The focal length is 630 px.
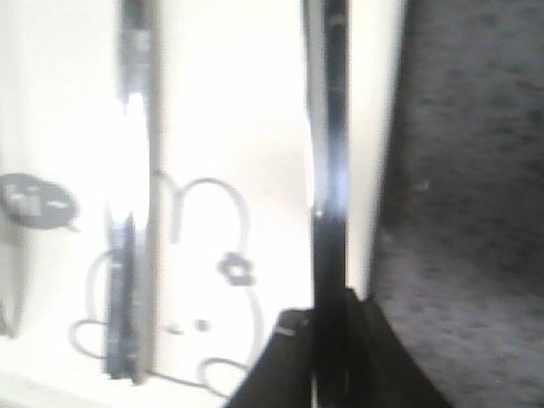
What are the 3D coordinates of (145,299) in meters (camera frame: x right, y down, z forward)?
(-0.041, 0.031, 0.214)

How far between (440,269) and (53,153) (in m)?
0.128

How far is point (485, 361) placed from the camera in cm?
18.4

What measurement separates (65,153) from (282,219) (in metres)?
0.075

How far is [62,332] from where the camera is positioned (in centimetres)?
22.8

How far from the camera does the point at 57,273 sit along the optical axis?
223 millimetres

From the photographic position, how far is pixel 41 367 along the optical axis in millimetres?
235

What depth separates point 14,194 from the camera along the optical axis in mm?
220

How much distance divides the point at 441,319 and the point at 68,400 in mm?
134

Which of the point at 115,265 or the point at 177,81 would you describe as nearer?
the point at 177,81

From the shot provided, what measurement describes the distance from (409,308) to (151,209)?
0.283 feet

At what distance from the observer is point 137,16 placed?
0.193 m

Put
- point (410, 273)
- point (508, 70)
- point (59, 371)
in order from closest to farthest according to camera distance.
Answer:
1. point (508, 70)
2. point (410, 273)
3. point (59, 371)

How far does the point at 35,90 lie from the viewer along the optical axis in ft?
0.687

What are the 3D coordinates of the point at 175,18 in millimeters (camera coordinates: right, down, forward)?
(-28, -55, 190)

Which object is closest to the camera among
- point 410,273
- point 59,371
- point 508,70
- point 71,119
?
point 508,70

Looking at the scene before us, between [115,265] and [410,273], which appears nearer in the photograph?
[410,273]

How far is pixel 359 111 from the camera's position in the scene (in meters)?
0.174

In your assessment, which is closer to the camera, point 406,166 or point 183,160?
point 406,166

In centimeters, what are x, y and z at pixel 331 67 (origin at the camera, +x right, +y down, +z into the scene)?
(0.9, -2.1, 9.8)

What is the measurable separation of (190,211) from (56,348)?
0.074m

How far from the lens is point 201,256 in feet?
0.670

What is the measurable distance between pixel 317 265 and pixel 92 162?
116 mm
